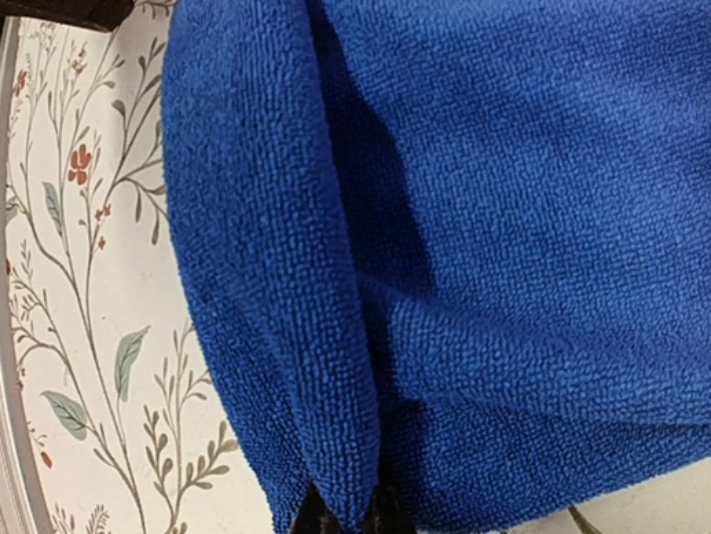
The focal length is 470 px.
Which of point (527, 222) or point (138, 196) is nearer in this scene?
point (527, 222)

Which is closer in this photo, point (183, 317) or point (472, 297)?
point (472, 297)

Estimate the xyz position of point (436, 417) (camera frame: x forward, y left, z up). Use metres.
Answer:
(0.082, -0.015, -0.028)

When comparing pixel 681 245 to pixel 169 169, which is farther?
pixel 169 169

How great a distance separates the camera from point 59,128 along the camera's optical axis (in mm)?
160

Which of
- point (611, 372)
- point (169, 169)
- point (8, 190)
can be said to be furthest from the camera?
point (8, 190)

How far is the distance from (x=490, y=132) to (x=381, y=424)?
2.30 inches

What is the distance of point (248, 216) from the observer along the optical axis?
0.258ft

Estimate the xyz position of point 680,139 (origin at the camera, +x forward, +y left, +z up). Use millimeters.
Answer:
(69, -59, 22)

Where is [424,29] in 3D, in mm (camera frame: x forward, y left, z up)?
(83, -14, 46)

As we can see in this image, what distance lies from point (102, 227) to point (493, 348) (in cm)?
13.1

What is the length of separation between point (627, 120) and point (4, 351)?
0.24 m

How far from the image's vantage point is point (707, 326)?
0.215 feet

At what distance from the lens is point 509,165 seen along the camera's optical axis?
0.08 m

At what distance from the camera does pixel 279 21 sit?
0.271 ft

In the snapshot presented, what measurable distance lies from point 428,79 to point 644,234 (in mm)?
50

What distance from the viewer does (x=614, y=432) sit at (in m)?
0.07

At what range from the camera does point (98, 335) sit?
14.1 centimetres

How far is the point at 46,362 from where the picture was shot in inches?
6.08

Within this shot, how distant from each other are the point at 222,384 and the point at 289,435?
0.02 meters

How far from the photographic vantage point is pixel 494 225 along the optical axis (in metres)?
0.08

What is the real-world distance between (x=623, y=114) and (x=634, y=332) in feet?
0.13

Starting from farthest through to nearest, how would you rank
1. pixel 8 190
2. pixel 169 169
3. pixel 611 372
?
pixel 8 190 > pixel 169 169 > pixel 611 372
